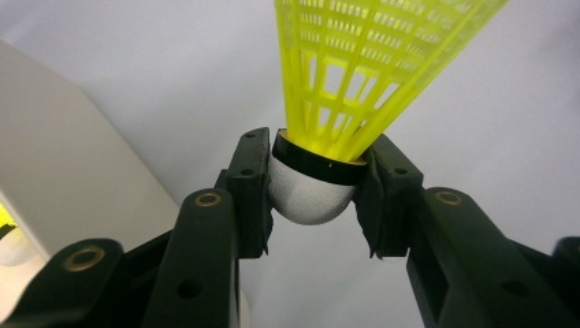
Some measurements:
Along the viewing direction, how far away is the spot at pixel <513, 223>, in centimetres? Digits only. Answer: 22.8
Range to the spot at pixel <307, 265>, in centimetres? Digits only. Answer: 22.3
What's the camera depth reading for the spot at pixel <179, 25>, in centimetres? Digits only. Answer: 24.1
How far is the spot at pixel <525, 215> from where the picture was taken, in centimetres? Digits only. Answer: 22.8
How much greater is the camera distance to the spot at pixel <535, 111> than to the spot at pixel <205, 297>, in centimetres? Digits only. Answer: 18.7
Kindly provide the distance between the spot at pixel <525, 215> and the spot at pixel <179, 25>. Answer in centimetres. Digits only. Answer: 31.4
From this vantage point, how far off is the spot at pixel <437, 196>, in centimetres? Digits only. Answer: 7.7
